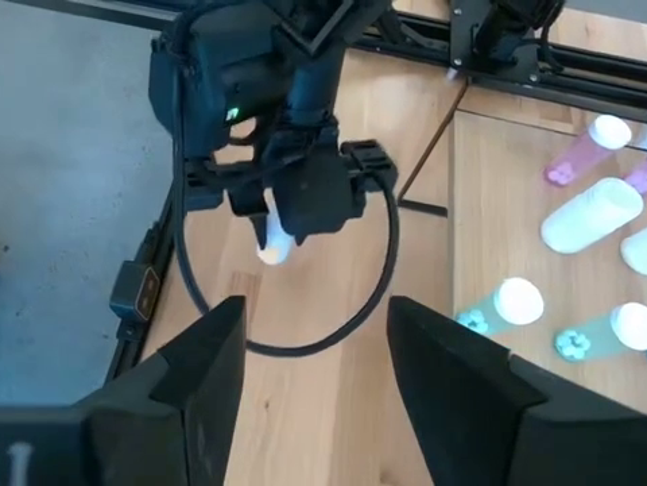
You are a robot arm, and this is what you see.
Want to know: the white cap located at [638, 324] or the pink bottle located at [607, 135], nearer the gripper tips?
Answer:
The white cap — that one's closer.
